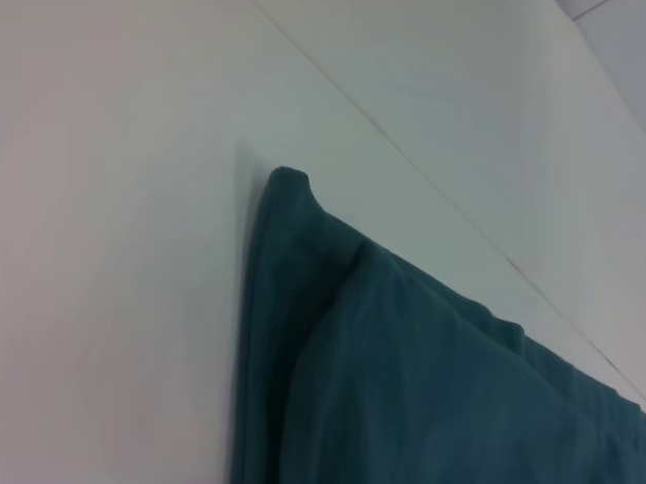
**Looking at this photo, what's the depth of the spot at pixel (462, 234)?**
14.8 in

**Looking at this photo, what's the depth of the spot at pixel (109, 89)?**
8.2 in

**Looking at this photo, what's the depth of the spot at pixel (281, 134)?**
10.8 in

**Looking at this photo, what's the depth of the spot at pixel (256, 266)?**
8.9 in

